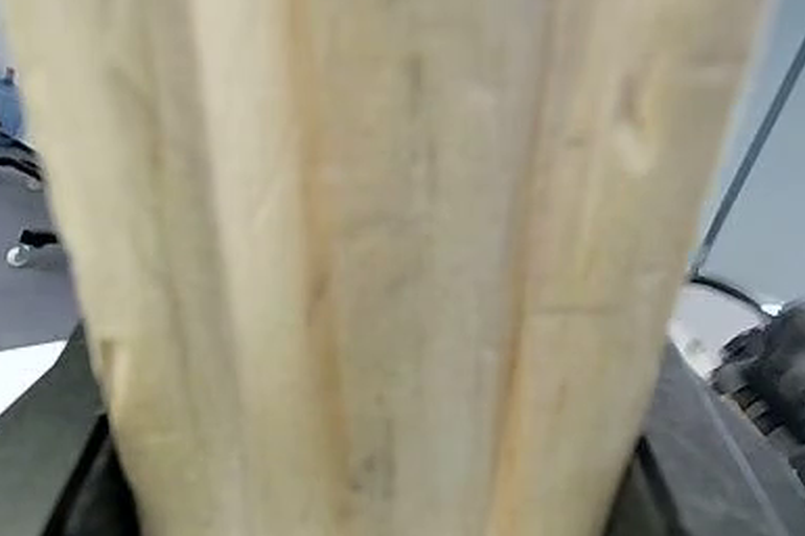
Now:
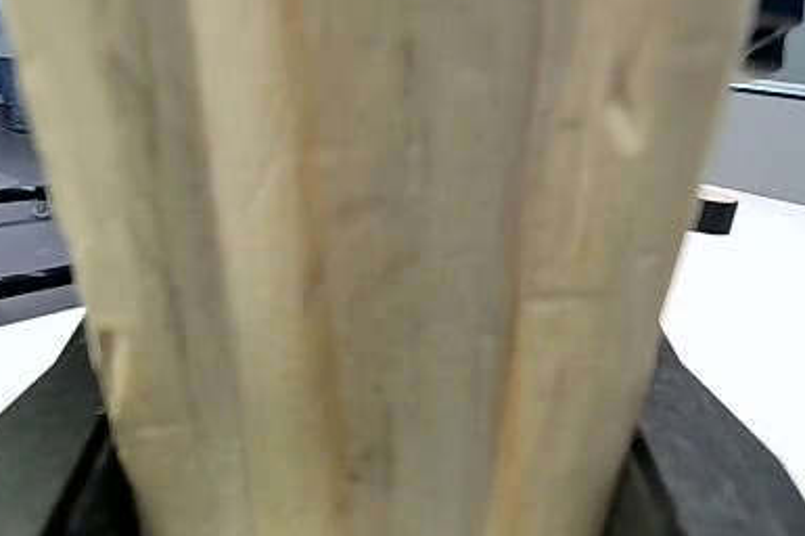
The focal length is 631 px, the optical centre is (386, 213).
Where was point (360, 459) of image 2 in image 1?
moved
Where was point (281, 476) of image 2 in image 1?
moved
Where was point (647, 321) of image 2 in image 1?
on the gripper
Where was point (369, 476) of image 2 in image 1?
moved
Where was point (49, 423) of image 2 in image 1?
on the gripper
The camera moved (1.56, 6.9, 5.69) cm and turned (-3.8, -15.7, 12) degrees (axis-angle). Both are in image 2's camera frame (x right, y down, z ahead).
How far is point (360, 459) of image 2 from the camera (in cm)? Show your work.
Same point in image 1: it moved, so can't triangulate
Depth by eye ≈ 5.8 cm
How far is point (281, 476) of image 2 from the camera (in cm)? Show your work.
Same point in image 1: it moved, so can't triangulate
Depth by eye ≈ 5.9 cm
